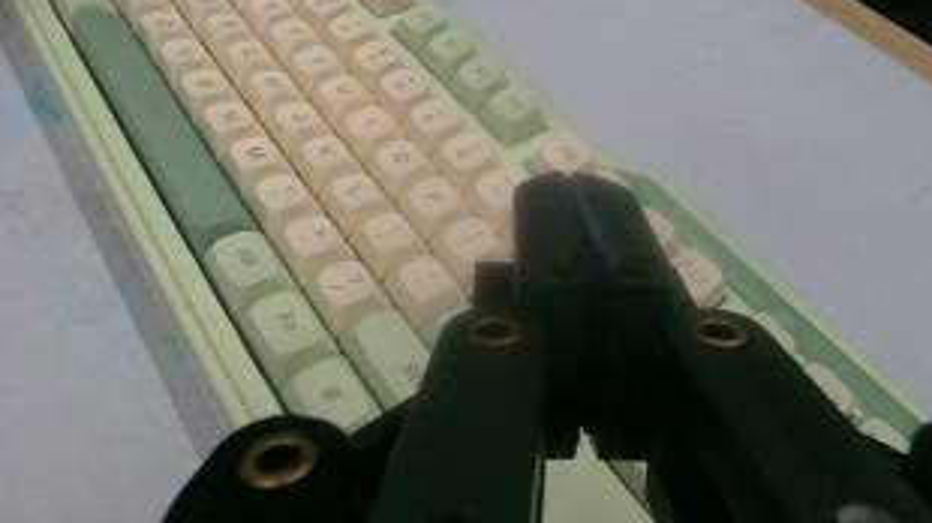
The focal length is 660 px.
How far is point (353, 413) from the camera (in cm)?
15.3
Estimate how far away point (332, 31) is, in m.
0.245
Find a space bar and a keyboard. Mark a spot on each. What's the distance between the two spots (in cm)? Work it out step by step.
Space bar: pixel (208, 211), depth ≈ 18.5 cm
Keyboard: pixel (317, 133), depth ≈ 21.4 cm
Gap in the image plane ≈ 3.4 cm
Depth gap = 21.4 - 18.5 = 2.9 cm
Distance = √(gap in the image plane² + depth gap²) = √(3.4² + 2.9²) = 4.5 cm
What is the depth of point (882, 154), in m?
0.325
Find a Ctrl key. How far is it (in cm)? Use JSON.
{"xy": [323, 395], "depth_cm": 15.4}
